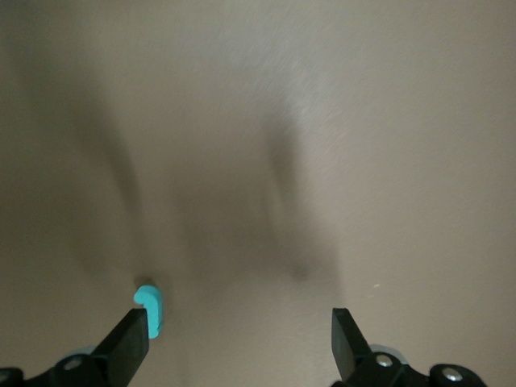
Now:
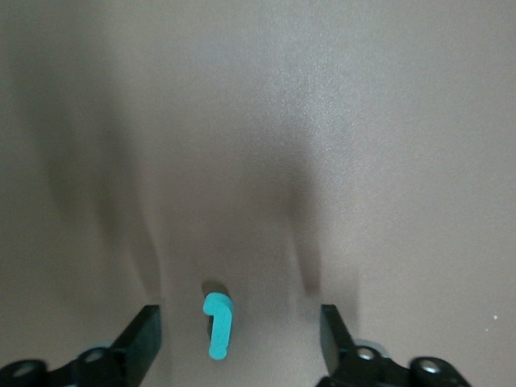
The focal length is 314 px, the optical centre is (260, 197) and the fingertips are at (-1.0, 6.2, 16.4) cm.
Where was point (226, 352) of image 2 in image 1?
[157, 333]
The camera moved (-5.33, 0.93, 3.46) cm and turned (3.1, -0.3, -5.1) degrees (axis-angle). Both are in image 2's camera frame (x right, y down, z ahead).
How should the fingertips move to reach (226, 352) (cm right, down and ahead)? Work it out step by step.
In image 1: (157, 333)
Lens distortion: small
With the camera's turn undone = (157, 333) rotated by (-3.1, 0.3, 5.1) degrees = (144, 343)
Parallax in x = 144 - 226 = -82 px
Pixels from centre = 144 - 260 = -116 px
Depth = (focal length × move right - pixels from centre × move ahead) / parallax = (314 × (-5.33) - (-116) × 3.46) / (-82) = (-1673.62 - (-401.36)) / (-82) = -1272.26 / (-82) = 15.5 cm
Right of the camera ≈ -1.7 cm
Down from the camera ≈ 7.8 cm
From the fingertips = (right, down, depth) - fingertips = (-1.7, 7.8, 15.5) - (-1.0, 6.2, 16.4) = (-0.7, 1.6, -0.9) cm
Between the fingers? maybe
